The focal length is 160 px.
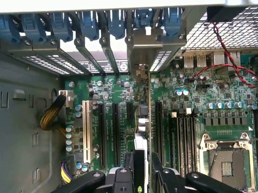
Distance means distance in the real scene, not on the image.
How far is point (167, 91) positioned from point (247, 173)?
0.164 m

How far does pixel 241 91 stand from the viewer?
0.758 ft

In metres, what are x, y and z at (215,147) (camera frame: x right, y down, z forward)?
(0.124, 0.070, 0.225)

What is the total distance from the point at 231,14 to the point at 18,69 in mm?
178

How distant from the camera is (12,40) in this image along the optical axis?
4.70 inches

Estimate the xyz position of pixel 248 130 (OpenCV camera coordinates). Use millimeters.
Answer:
(174, 47, 228)

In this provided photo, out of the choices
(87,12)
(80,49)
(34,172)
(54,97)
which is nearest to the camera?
(87,12)

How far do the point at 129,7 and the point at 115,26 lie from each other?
1.13 inches

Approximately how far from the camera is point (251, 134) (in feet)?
0.746

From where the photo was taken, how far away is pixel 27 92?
0.162 m

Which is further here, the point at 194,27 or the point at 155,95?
the point at 155,95

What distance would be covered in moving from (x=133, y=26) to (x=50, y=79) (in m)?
0.139

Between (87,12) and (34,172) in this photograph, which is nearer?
(87,12)

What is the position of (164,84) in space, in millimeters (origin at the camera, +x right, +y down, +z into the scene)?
(52, -21, 234)

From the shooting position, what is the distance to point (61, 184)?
0.221 m

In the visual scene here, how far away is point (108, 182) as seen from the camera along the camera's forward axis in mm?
101

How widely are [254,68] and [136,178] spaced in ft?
0.778

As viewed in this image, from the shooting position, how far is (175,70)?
0.768 ft

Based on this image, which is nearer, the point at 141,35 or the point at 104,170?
the point at 141,35

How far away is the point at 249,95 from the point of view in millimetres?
230

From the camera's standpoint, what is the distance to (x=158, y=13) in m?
0.114

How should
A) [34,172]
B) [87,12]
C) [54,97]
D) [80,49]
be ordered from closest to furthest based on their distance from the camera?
[87,12] < [80,49] < [34,172] < [54,97]

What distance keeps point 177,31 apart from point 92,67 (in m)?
0.115
